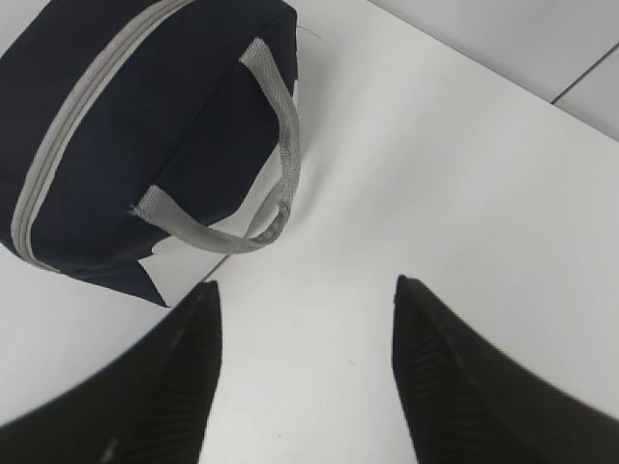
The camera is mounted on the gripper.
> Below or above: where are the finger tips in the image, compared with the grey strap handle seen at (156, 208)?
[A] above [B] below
B
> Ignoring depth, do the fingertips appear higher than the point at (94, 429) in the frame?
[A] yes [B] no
A
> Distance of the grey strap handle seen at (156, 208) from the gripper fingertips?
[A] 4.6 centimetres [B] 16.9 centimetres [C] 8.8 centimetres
B
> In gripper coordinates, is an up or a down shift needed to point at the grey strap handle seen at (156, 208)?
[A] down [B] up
A
